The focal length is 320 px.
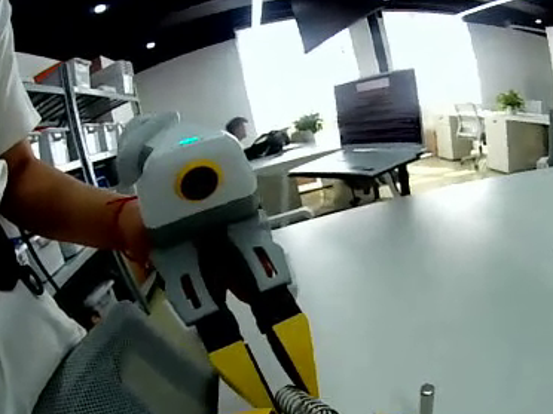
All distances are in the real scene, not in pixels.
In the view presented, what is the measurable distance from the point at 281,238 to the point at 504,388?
0.577 m

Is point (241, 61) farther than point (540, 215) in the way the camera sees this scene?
Yes

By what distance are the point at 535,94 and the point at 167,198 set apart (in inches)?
238.63

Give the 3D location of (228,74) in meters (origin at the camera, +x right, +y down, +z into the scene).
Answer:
(-0.689, -1.836, 4.059)

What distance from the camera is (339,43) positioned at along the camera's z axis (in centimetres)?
397.1

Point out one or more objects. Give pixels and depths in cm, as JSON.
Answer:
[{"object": "spring", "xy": [306, 411], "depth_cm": 11.3}]

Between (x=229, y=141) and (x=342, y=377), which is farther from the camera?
(x=342, y=377)

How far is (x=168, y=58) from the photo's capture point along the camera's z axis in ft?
13.204

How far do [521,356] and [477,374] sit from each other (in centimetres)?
5.8

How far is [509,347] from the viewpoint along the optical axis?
9.79 inches

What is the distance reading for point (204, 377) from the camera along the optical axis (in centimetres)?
34.4

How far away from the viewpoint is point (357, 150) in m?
1.046

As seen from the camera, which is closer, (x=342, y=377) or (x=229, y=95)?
(x=342, y=377)

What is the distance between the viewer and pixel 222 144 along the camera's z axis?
0.175 m

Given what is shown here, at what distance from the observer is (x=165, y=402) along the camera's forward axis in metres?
0.281

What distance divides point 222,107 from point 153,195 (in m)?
4.261

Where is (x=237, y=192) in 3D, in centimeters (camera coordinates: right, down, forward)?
(-2.4, -0.9, 19.5)

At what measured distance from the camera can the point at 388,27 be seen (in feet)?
12.862
